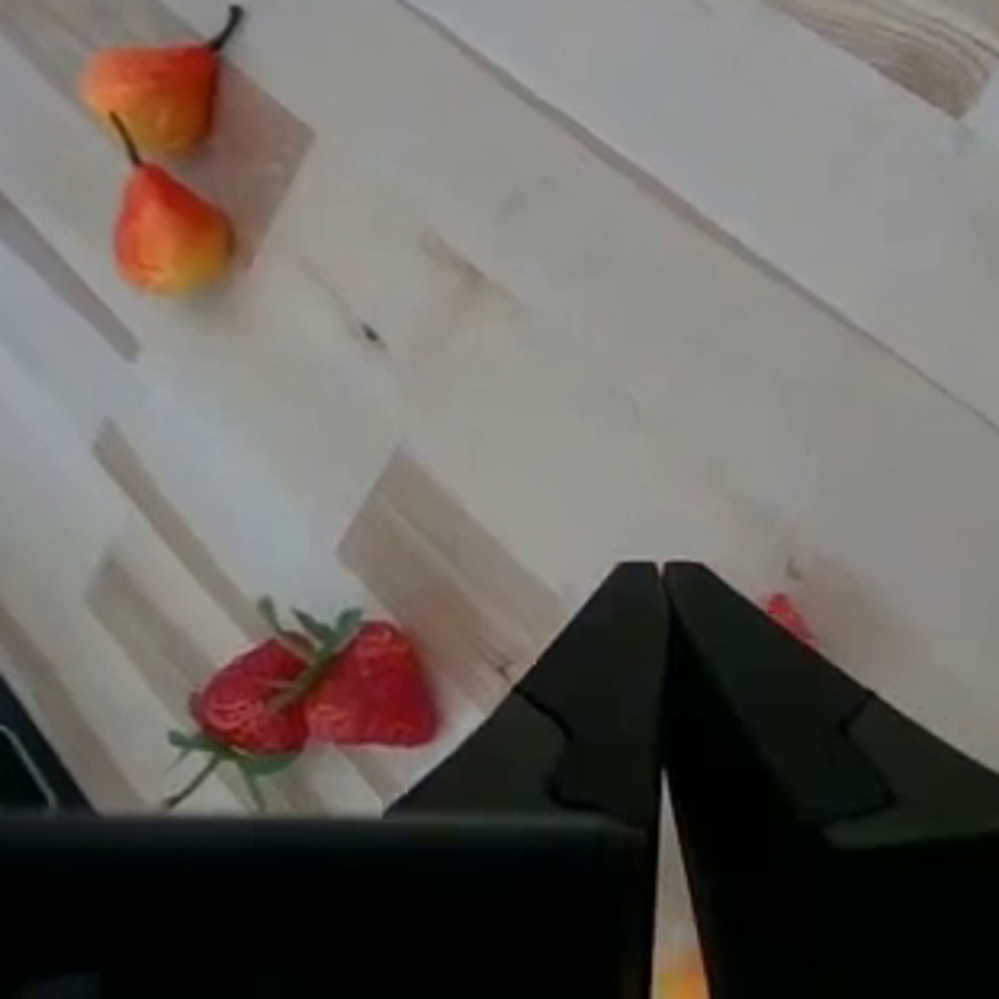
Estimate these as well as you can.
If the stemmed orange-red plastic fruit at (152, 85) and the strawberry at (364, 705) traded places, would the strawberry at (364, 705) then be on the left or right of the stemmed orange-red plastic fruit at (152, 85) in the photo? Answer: Left.
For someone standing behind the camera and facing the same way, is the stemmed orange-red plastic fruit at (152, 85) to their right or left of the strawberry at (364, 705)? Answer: Left.
